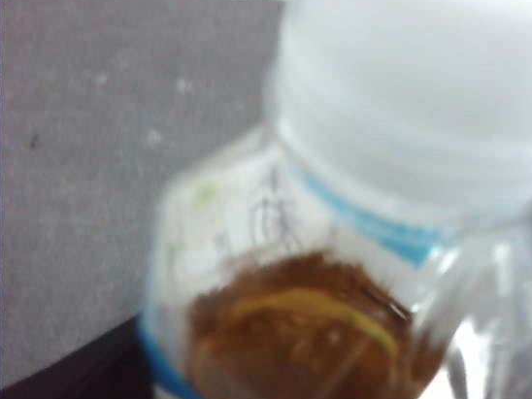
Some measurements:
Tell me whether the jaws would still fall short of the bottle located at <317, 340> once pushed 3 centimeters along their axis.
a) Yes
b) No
a
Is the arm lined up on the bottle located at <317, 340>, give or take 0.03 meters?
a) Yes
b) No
b
